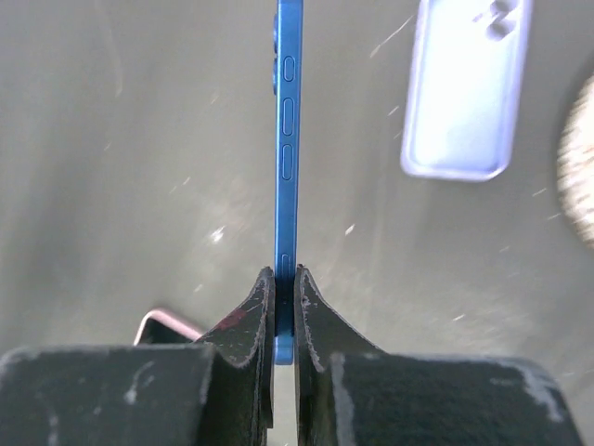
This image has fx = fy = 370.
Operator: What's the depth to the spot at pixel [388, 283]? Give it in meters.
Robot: 0.310
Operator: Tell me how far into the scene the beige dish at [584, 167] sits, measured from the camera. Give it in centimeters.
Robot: 26.3
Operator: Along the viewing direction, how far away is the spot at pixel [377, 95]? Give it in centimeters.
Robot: 31.0
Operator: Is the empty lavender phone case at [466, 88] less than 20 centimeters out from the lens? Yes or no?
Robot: No
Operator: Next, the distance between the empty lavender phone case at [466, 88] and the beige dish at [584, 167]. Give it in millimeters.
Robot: 103
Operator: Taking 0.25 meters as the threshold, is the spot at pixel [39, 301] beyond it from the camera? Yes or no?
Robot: Yes
